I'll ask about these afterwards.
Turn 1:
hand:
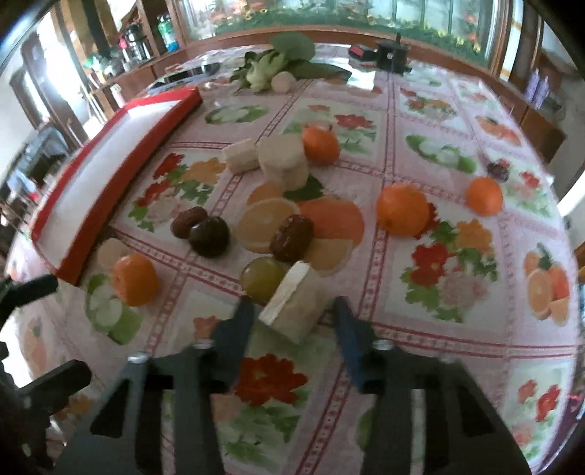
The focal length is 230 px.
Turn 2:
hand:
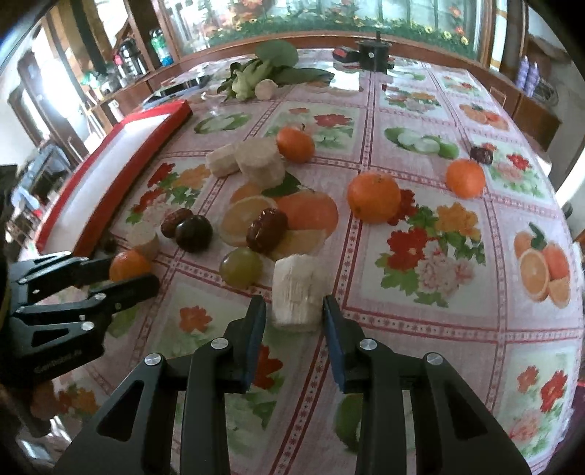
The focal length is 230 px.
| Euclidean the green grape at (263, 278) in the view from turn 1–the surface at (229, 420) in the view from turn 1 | 3.5 in. |
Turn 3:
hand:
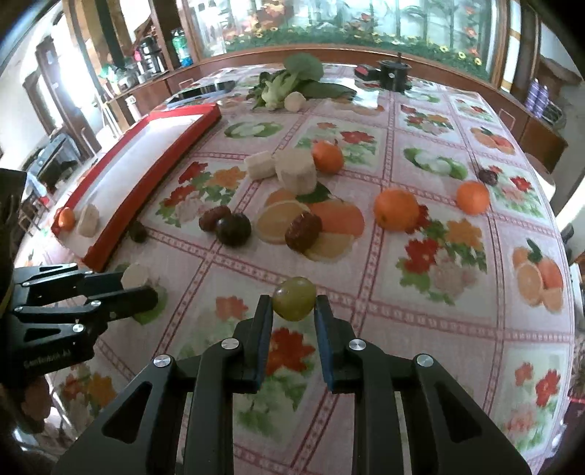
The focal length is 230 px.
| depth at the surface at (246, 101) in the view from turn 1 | 9.8 in. |
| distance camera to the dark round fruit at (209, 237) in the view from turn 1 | 5.3 in. |
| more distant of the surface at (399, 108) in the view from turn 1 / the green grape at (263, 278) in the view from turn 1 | The surface at (399, 108) in the view from turn 1. |
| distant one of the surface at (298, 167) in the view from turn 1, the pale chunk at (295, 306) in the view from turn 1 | The surface at (298, 167) in the view from turn 1. |
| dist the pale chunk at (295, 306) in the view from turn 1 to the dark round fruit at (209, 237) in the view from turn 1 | 2.7 in. |
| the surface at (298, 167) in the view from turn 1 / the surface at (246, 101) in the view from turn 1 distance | 6.9 in. |
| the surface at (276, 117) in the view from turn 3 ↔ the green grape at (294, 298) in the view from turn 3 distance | 10.8 in. |
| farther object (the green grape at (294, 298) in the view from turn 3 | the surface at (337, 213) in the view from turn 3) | The surface at (337, 213) in the view from turn 3. |
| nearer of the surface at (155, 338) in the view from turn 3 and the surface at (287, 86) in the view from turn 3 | The surface at (155, 338) in the view from turn 3. |
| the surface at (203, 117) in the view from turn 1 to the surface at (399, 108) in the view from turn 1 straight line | 10.0 in. |
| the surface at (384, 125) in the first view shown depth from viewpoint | 8.1 in. |
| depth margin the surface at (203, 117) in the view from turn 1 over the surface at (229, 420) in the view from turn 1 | 5.8 in. |
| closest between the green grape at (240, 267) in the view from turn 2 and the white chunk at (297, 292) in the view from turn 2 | The white chunk. |
